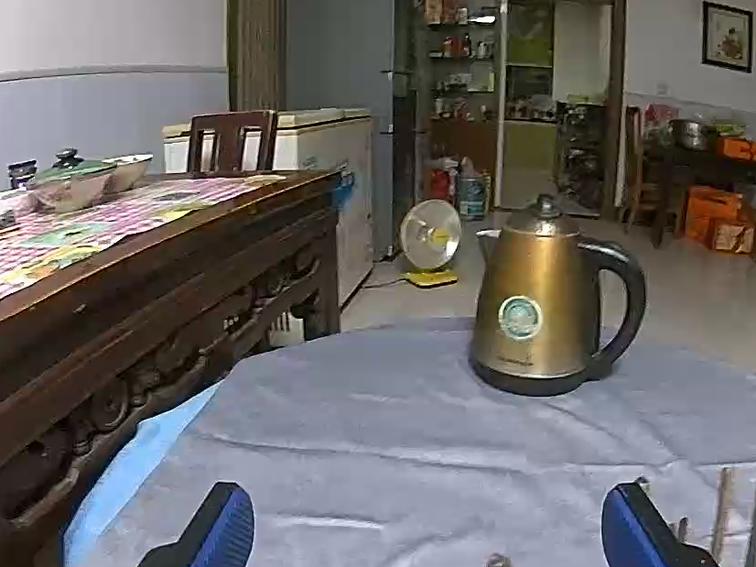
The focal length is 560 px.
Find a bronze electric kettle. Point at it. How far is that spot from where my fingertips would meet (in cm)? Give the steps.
Where the fingertips would meet: pixel (421, 489), depth: about 13.1 cm
Bronze electric kettle: pixel (548, 301), depth: about 62.7 cm
Ahead = object depth - fingertip depth = 62.7 - 13.1 = 49.6 cm
Right of the fingertips: about 14.4 cm
Down from the fingertips: about -8.1 cm
Distance = sqrt(ahead^2 + right^2 + down^2) = sqrt(49.6^2 + 14.4^2 + (-8.1)^2) = 52.3 cm
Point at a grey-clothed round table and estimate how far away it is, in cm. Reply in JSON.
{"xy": [388, 448], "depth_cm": 56.2}
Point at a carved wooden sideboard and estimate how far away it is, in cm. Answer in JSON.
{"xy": [59, 320], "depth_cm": 41.9}
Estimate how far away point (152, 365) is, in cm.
58.5
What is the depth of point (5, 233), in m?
0.632
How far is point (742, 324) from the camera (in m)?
2.451
